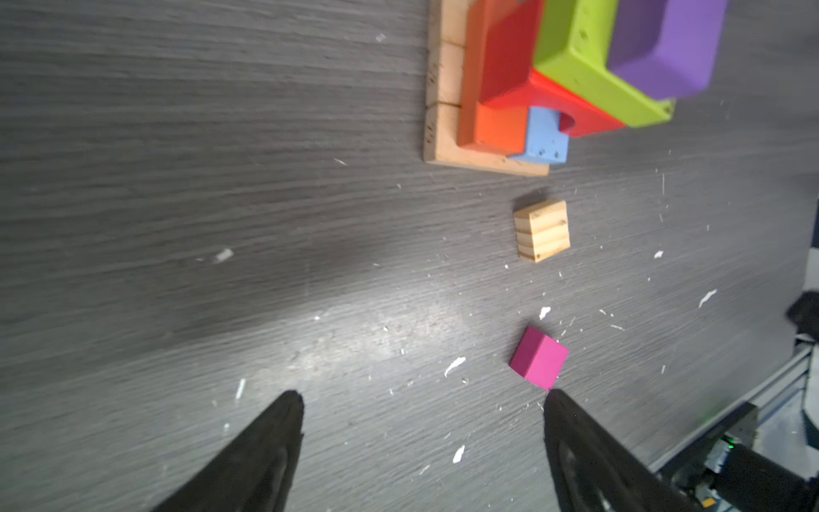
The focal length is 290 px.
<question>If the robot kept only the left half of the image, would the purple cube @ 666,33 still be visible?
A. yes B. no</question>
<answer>B</answer>
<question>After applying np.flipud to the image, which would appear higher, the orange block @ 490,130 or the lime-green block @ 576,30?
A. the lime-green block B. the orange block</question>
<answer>B</answer>
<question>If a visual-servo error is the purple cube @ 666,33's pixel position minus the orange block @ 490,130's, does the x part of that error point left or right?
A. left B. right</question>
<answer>B</answer>
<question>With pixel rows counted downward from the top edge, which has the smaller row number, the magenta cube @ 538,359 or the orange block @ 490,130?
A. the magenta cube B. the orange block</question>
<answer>B</answer>
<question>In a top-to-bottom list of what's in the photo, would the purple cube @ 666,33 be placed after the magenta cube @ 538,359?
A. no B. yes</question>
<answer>A</answer>
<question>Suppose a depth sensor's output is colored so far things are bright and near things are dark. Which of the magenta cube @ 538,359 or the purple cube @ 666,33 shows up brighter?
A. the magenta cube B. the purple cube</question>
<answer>A</answer>
